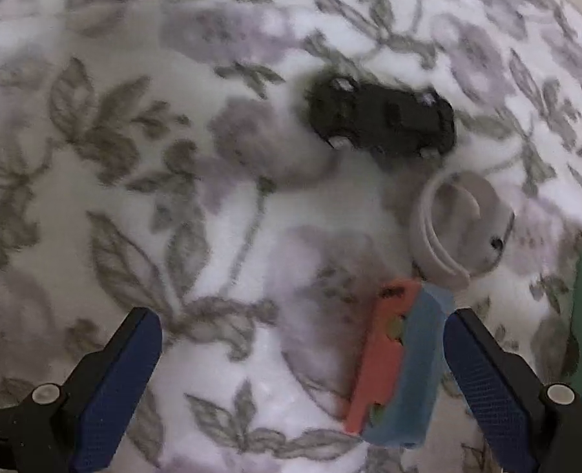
which is nearer, the point at [58, 344] or the point at [114, 147]
Going with the point at [58, 344].
Are the camera and the point at [281, 152] separated by more than 280 millimeters?
Nope
how far is the point at [114, 147] from the point at [362, 45] in real life
[millimeters]
It comes to 147 millimeters.
Let me check the distance from the point at [58, 344] to the point at [551, 217]. [millimeters]
Somewhere around 275 millimeters.
From this vantage point, how far off is the point at [362, 45]? [millimeters]
I'd say 207 millimeters.
What's the distance to the point at [303, 228] from the camera position? [millimeters]
Looks like 179 millimeters.
